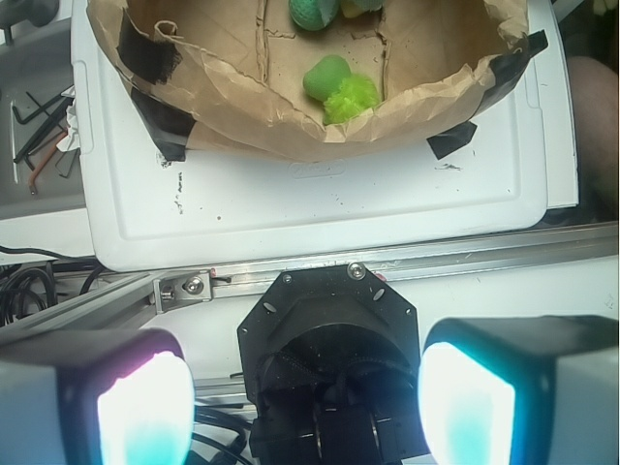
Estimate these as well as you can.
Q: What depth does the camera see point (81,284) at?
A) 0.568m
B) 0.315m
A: B) 0.315m
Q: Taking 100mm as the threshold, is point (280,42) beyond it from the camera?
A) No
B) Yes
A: B) Yes
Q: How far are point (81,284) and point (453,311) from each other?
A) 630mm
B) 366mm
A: B) 366mm
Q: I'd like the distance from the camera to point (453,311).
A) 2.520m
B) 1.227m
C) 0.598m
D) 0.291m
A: D) 0.291m
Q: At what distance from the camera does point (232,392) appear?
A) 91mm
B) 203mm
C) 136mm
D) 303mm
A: D) 303mm
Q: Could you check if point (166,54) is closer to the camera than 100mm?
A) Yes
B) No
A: B) No
